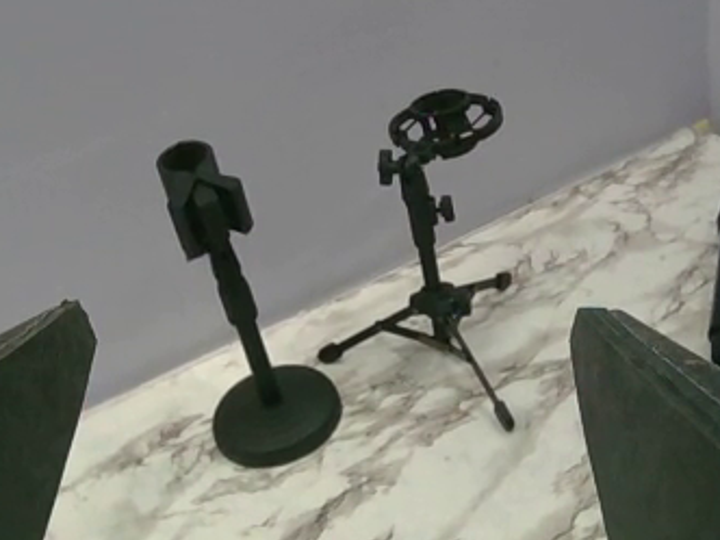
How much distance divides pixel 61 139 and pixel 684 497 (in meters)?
0.66

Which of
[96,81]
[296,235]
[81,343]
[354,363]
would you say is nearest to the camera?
[81,343]

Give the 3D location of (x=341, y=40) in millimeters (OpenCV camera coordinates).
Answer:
(-17, -208, 761)

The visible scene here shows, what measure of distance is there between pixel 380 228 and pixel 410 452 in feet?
0.89

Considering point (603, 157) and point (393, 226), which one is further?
point (603, 157)

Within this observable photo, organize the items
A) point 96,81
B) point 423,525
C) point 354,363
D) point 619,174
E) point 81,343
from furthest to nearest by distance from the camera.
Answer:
point 619,174, point 354,363, point 96,81, point 423,525, point 81,343

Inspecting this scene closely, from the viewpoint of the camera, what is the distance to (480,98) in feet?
2.39

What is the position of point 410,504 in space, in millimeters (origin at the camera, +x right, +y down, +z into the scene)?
(37, 170, 627)

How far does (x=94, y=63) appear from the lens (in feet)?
2.20

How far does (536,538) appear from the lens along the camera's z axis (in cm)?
58.0

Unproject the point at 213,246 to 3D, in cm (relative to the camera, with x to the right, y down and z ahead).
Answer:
(-10.5, -1.8, 61.0)

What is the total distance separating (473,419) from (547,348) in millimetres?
102

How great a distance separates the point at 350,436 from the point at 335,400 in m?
0.04

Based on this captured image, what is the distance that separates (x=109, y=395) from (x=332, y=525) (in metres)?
0.29

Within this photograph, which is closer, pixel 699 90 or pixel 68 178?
pixel 68 178

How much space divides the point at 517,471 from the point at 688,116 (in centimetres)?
58.2

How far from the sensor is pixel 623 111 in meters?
0.96

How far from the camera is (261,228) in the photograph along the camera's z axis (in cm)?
80.5

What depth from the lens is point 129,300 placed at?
30.40 inches

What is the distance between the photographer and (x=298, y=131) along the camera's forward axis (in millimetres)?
779

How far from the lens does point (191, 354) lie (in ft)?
2.71

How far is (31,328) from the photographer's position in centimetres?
13.3

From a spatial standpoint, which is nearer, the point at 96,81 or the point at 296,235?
the point at 96,81
